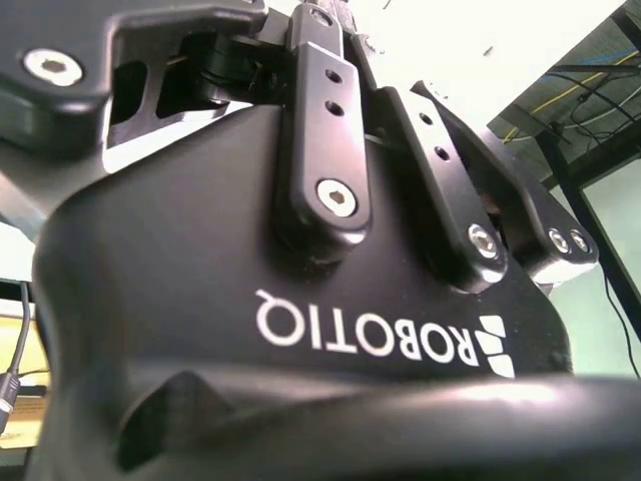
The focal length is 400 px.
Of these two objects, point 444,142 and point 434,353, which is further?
point 444,142

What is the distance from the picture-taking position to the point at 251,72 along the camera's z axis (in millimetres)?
128

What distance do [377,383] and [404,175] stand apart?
2.22 inches

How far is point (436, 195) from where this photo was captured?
0.305 ft

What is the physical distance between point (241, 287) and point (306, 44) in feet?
0.246

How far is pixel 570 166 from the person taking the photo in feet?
4.332

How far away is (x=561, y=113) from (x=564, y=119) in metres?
0.033

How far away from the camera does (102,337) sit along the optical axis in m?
0.056

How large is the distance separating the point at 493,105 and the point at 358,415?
0.866ft

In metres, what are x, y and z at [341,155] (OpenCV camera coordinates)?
(0.005, -0.018, 0.087)

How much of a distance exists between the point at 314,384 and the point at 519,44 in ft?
0.821

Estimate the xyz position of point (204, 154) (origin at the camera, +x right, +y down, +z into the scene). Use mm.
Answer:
(-23, -17, 80)

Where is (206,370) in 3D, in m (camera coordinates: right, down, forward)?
(-0.016, 0.019, 0.057)

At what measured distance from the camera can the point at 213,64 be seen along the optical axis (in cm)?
12.3

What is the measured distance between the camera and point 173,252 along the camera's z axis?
0.213 ft

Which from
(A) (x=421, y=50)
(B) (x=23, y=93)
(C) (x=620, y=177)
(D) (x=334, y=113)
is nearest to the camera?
(B) (x=23, y=93)

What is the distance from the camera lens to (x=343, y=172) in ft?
0.273

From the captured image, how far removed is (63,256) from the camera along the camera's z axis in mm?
62

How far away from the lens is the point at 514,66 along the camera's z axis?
244 mm

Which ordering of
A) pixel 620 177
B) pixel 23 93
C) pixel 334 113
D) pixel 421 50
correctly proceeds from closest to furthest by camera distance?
pixel 23 93
pixel 334 113
pixel 421 50
pixel 620 177

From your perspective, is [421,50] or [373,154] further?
[421,50]

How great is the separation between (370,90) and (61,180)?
3.52 inches

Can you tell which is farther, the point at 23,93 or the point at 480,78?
the point at 480,78
